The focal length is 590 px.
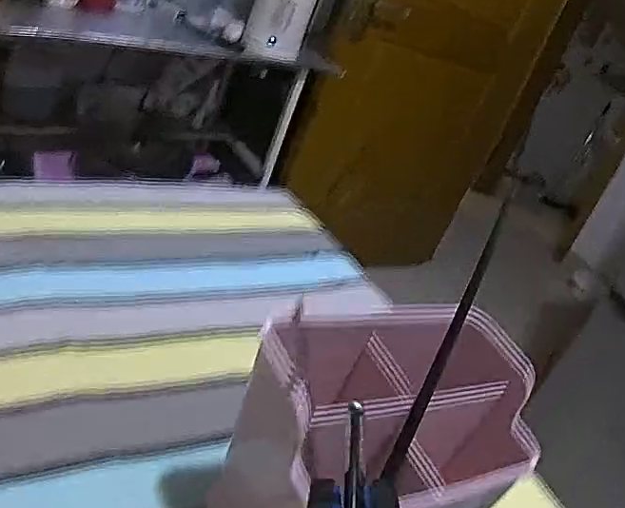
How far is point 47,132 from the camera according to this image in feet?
4.843

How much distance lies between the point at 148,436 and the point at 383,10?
4.919ft

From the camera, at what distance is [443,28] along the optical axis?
1716 millimetres

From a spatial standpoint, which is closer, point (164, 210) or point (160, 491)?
point (160, 491)

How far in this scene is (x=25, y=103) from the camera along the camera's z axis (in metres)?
1.458

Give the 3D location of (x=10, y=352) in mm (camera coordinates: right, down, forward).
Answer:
(-225, 65, 389)

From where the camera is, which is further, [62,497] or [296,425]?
[62,497]

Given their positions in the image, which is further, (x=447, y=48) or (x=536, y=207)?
(x=536, y=207)

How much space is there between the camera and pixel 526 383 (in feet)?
1.051

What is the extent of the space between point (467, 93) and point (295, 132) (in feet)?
2.120

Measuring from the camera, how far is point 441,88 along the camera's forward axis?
6.091ft

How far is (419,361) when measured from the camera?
340 mm

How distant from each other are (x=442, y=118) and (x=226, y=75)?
0.736m

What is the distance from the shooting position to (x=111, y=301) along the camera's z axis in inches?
18.82

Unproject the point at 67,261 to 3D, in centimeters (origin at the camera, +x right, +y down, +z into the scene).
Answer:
(-22.4, 0.1, 50.2)

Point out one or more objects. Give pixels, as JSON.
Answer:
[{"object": "thin metal utensil", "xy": [355, 441]}]

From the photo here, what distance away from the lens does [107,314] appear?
1.513 feet

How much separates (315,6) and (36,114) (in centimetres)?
81.1
